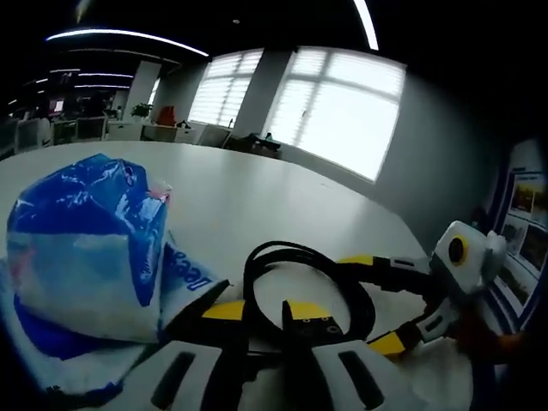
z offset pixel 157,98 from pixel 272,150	2.35 m
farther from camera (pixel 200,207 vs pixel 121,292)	Pixel 200,207
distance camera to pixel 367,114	1.77 m
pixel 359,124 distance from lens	1.85 m
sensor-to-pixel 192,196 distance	0.27 m
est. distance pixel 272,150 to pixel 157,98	5.54 m
